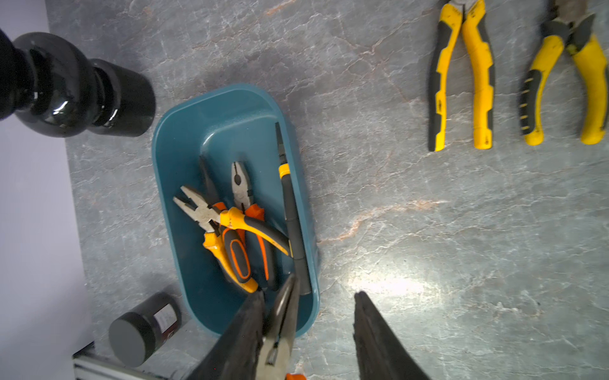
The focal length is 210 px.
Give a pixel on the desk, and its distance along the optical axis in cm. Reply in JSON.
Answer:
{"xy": [428, 246], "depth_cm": 23.2}

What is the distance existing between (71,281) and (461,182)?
68.4 cm

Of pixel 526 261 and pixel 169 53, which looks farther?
pixel 169 53

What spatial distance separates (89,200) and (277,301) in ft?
1.546

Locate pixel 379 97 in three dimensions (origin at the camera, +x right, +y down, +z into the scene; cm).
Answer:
(8.0, -8.9, 23.2)

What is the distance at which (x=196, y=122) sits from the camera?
0.837 feet

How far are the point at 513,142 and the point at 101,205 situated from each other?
58.1cm

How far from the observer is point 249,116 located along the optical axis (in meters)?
0.266

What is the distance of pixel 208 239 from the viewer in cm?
25.3

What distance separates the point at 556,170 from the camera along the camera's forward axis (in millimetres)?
197

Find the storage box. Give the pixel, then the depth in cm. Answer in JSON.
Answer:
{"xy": [227, 111], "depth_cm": 25.4}

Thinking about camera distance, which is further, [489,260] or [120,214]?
[120,214]

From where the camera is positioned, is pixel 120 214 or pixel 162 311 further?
pixel 120 214

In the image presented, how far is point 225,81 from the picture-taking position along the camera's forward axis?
11.03 inches

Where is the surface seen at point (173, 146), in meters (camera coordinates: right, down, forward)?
(-0.155, -0.042, 0.251)

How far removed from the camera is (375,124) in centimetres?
23.5

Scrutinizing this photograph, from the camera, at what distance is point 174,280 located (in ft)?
1.103

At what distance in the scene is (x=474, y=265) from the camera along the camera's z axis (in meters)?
0.222

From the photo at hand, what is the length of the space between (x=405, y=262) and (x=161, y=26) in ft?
1.419
